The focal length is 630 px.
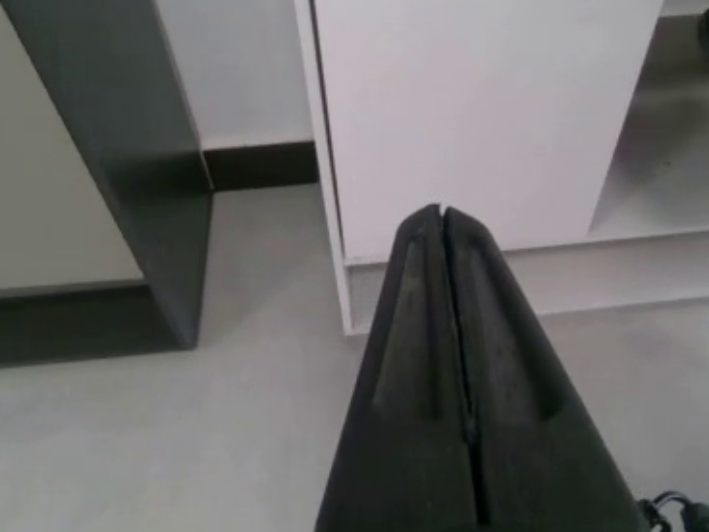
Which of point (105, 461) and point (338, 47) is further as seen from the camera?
point (105, 461)

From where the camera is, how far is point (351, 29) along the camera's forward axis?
43.7cm

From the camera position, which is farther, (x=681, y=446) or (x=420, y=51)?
(x=681, y=446)

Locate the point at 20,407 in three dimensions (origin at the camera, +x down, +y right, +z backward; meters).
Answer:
(0.151, -0.357, -0.695)

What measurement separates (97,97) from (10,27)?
10.2 cm

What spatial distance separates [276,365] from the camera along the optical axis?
697mm

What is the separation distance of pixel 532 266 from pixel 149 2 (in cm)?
50.9

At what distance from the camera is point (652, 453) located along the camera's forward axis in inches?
24.46

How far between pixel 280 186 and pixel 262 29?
0.695 feet

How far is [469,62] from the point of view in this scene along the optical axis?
46.2cm

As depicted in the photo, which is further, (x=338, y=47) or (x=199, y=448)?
(x=199, y=448)

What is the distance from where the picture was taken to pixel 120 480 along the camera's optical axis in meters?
0.64

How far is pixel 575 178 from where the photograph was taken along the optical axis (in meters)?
0.56

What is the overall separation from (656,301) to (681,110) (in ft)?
0.73

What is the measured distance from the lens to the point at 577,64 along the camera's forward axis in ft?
1.54

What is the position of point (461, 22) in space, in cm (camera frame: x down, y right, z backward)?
(-17.2, 7.5, -43.7)

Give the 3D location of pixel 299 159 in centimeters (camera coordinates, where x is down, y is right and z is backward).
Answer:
(-14.0, -7.1, -82.8)

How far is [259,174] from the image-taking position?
836 millimetres

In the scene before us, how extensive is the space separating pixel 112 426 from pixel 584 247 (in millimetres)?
560

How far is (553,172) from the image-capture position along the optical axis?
21.85 inches

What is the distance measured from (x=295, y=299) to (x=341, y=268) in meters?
0.14
